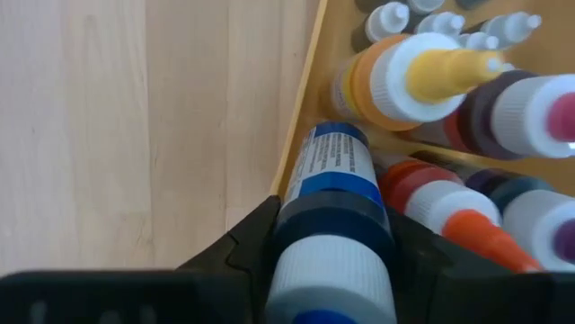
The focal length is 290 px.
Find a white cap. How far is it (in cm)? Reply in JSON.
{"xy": [330, 275], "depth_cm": 5.6}
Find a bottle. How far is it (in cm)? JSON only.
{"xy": [424, 62], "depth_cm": 8.7}
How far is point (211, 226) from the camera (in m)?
0.189
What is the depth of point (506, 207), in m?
0.115
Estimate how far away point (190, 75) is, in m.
0.173
